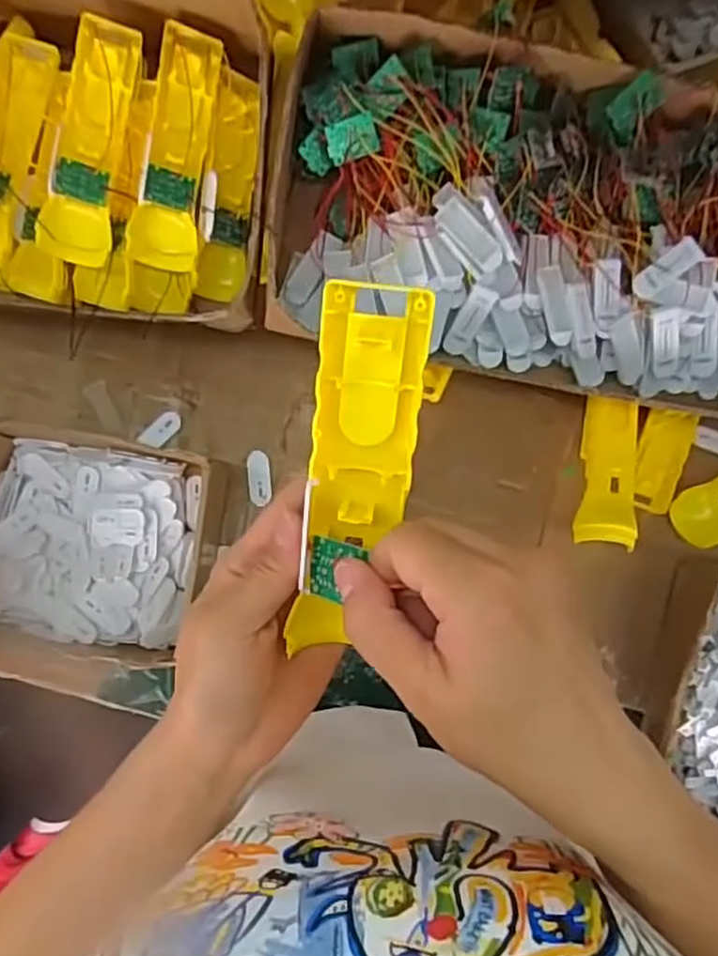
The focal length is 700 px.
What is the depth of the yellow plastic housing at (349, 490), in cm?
29.5
